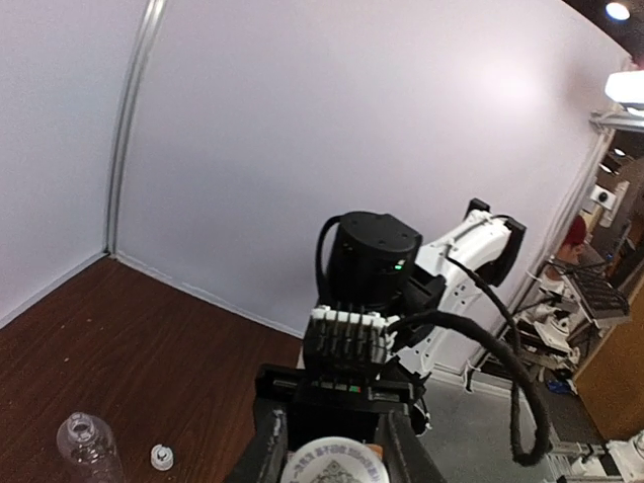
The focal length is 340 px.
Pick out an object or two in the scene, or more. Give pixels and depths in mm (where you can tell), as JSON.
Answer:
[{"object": "clear bottle", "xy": [84, 444]}, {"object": "loose white cap", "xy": [160, 457], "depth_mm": 377}]

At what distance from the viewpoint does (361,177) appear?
680 mm

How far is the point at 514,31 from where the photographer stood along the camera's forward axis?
526 mm

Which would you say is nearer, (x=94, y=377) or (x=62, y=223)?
(x=94, y=377)

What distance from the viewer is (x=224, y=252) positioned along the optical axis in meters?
0.779

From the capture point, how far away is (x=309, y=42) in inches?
23.68

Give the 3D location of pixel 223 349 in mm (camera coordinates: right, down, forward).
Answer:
(-200, 217, 645)

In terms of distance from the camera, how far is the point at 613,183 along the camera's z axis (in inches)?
22.27

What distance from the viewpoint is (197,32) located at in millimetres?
616

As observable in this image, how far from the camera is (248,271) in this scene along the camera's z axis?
0.787 meters

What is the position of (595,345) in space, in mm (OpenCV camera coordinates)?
(2452, 919, 2268)

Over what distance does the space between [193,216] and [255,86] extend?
1.071 ft

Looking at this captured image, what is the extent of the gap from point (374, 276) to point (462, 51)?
0.575 meters

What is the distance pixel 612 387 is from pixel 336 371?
2.965 meters

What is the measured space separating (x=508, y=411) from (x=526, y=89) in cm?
77.2

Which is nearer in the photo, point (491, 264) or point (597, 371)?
point (491, 264)

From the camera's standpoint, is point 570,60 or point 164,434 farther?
point 570,60

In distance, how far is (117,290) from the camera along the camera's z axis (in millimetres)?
677
